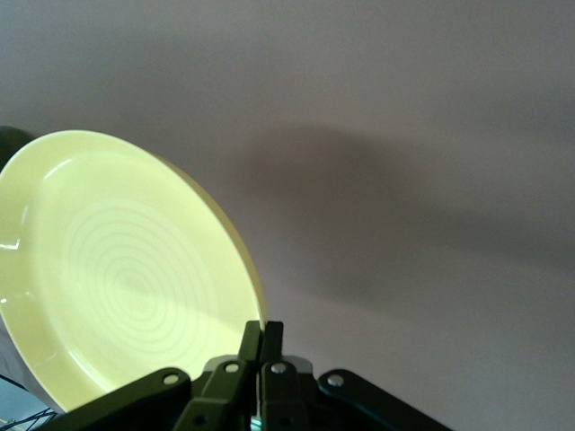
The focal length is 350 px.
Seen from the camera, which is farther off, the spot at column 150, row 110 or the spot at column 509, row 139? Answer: The spot at column 150, row 110
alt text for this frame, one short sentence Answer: A black gripper at the edge of a pale yellow plate against a plain grey background.
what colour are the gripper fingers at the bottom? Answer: black
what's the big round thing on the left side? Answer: a plate
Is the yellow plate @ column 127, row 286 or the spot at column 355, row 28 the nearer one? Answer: The yellow plate @ column 127, row 286
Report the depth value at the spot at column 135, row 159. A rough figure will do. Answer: 6 inches
